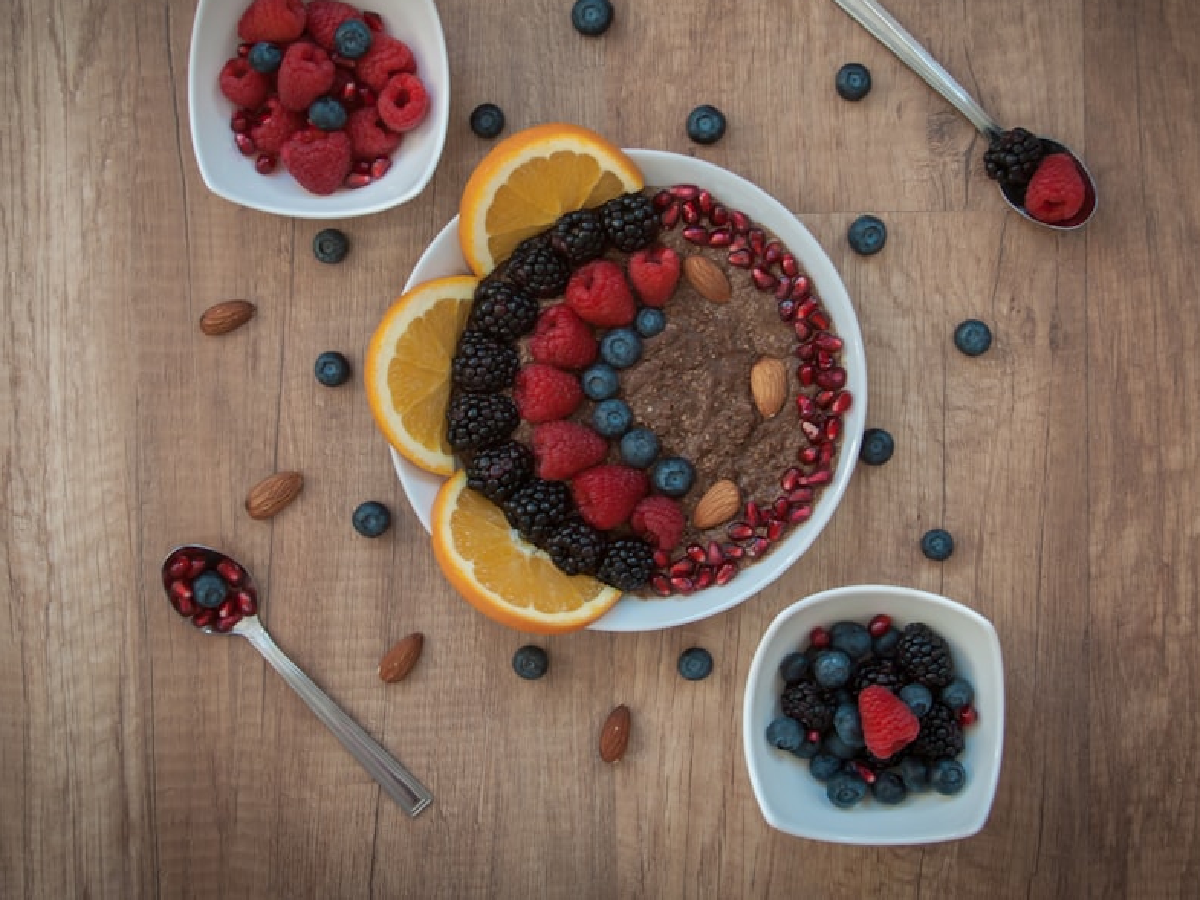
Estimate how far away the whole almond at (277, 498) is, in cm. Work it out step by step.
Edges: (246, 512), (302, 475)
Actual size ≈ 2.8 cm
Size in the image = √((302 - 246)² + (512 - 475)²) = 67 px
Focal length ≈ 1970 px
Depth = focal length · actual size / size in the image = 1970 · 2.8 / 67 = 82.3 cm
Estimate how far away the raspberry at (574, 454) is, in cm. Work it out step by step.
Edges: (532, 449), (608, 449)
Actual size ≈ 3.0 cm
Size in the image = 608 - 532 = 76 px
Depth = focal length · actual size / size in the image = 1970 · 3.0 / 76 = 77.8 cm
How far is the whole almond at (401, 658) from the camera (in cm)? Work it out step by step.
Edges: (421, 632), (384, 683)
Actual size ≈ 2.6 cm
Size in the image = √((421 - 384)² + (683 - 632)²) = 63 px
Depth = focal length · actual size / size in the image = 1970 · 2.6 / 63 = 81.3 cm
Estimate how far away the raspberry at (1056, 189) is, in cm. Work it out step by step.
Edges: (1057, 153), (1057, 225)
Actual size ≈ 2.9 cm
Size in the image = 225 - 153 = 72 px
Depth = focal length · actual size / size in the image = 1970 · 2.9 / 72 = 79.3 cm
